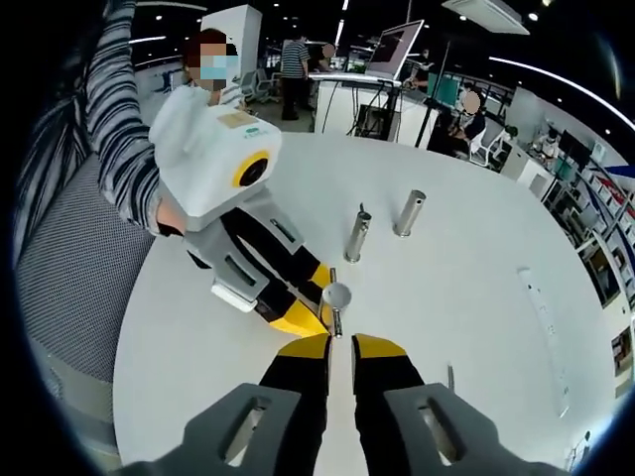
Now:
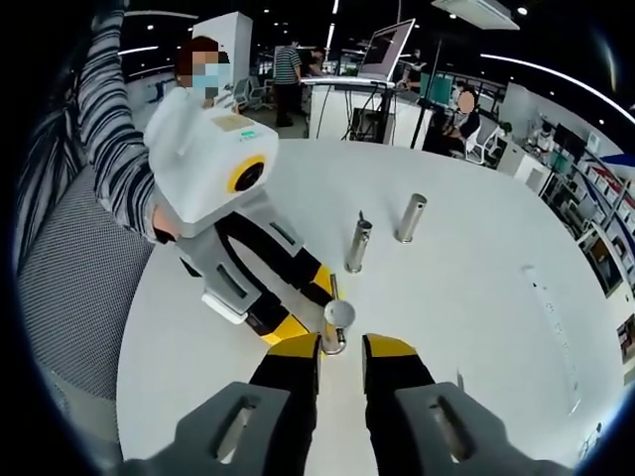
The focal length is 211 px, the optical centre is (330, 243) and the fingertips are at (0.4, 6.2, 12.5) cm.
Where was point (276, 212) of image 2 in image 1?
[277, 209]
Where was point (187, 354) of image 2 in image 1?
[191, 343]
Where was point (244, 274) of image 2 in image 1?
[252, 263]
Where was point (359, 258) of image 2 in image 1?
[358, 247]
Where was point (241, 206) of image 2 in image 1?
[244, 202]
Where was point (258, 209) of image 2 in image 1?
[260, 205]
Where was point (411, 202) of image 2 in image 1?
[410, 198]
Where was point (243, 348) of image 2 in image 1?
[248, 337]
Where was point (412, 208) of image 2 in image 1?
[411, 204]
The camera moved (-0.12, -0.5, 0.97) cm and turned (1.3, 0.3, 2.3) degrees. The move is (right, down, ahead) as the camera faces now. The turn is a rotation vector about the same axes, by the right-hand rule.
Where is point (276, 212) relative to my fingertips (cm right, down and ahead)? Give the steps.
In image 1: (277, 209)
Lens distortion: small
Corrected for the turn = (277, 209) rotated by (-1.3, -0.3, -2.3) degrees = (275, 216)
Shift in y = 216 - 212 = 4 px, too small to triangulate
Estimated depth ≈ 17.3 cm
Right of the camera = (x - centre x) * depth / focal length = (276 - 330) * 17.3 / 211 = -4.4 cm
Down from the camera = (y - centre y) * depth / focal length = (212 - 243) * 17.3 / 211 = -2.5 cm
From the fingertips = (right, down, depth) - fingertips = (-4.4, -2.5, 17.3) - (0.4, 6.2, 12.5) = (-4.8, -8.7, 4.8) cm
Would closing now pinch that exact spot? no
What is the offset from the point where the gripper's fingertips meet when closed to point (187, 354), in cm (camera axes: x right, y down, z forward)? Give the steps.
In image 1: (191, 343)
Lens distortion: too large to triangulate
Estimated depth ≈ 14.1 cm
Right of the camera ≈ -13.2 cm
Down from the camera ≈ 10.2 cm
From the fingertips = (right, down, depth) - fingertips = (-13.2, 10.2, 14.1) - (0.4, 6.2, 12.5) = (-13.6, 4.0, 1.6) cm
Would closing now pinch that exact spot? no
